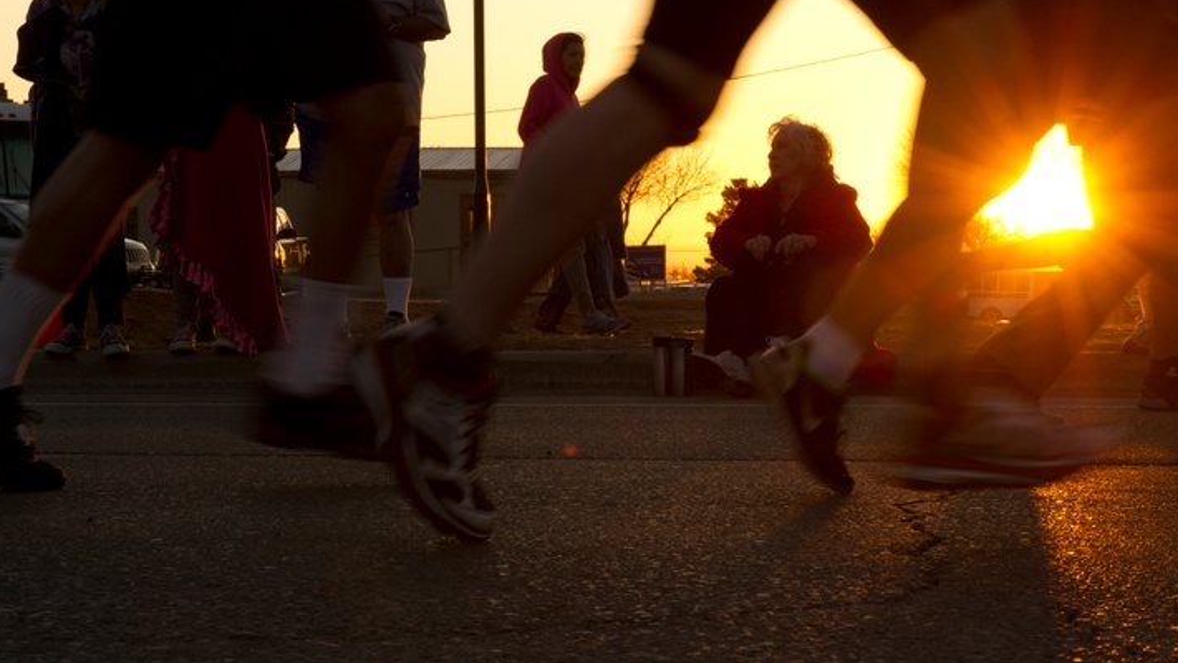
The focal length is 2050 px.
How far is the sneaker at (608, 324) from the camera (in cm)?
1237.5
